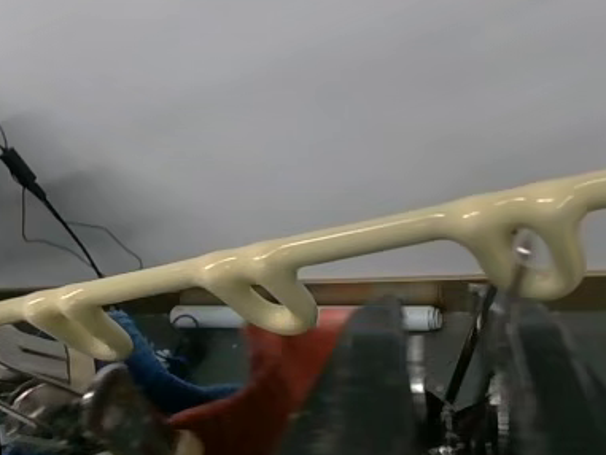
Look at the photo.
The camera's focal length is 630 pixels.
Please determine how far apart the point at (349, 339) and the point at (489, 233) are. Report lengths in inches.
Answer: 1
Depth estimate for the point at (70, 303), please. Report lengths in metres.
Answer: 0.12
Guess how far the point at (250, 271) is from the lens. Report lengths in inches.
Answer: 4
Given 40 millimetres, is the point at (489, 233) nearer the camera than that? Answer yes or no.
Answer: No
